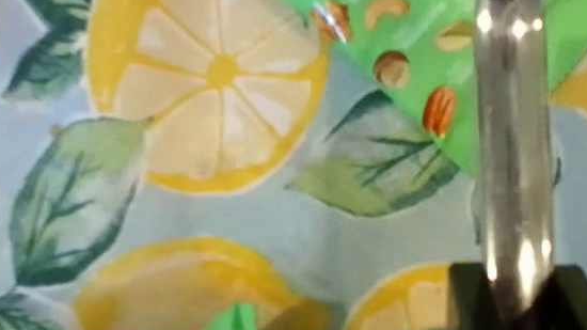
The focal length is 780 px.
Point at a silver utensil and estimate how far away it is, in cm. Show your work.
Location: (513, 121)
Edges: (478, 139), (551, 138)
Span in pixels = √((551 - 478)² + (139 - 138)²) = 73 px
Physical span ≈ 1.5 cm
Distance = focal length · physical span / span in pixels = 780 · 1.5 / 73 = 16.0 cm
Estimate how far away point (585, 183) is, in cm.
23.6
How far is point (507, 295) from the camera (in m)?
0.160
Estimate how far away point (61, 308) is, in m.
0.238
